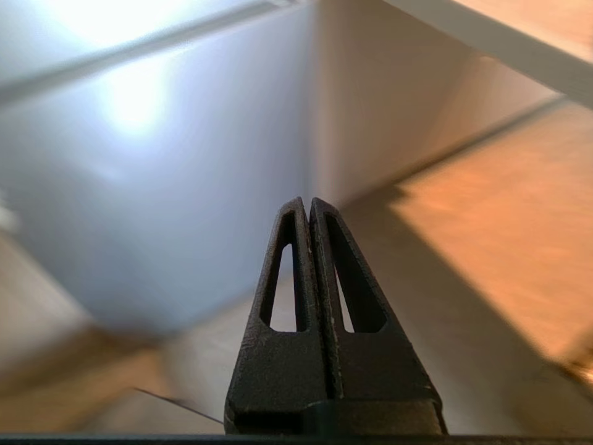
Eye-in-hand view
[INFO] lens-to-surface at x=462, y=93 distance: 125.4 cm
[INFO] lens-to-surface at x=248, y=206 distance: 93.9 cm
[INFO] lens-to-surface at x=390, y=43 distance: 92.5 cm
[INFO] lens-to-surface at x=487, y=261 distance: 122.8 cm
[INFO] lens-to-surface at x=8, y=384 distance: 103.2 cm
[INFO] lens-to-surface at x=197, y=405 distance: 99.2 cm
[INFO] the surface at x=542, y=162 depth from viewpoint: 146.7 cm
